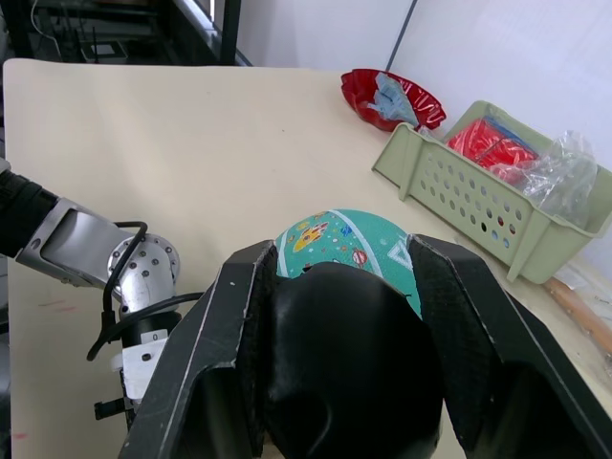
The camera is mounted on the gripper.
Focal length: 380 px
How far away does pixel [39, 195] sit from the point where this was shot?
Answer: 29.3 cm.
At what distance from the camera does pixel [47, 299] appear?
Answer: 37.7 cm.
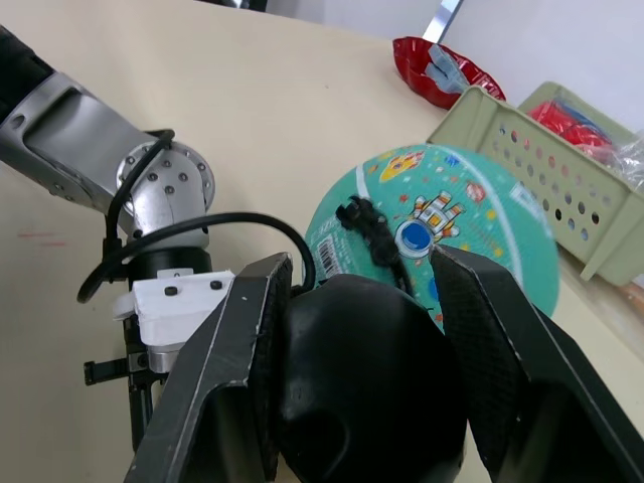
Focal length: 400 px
How far away does pixel [152, 247] sit from the point where this was shot?
Answer: 22.4 cm.
At what distance from the camera does pixel [362, 184] appear?
Answer: 24.1 cm.
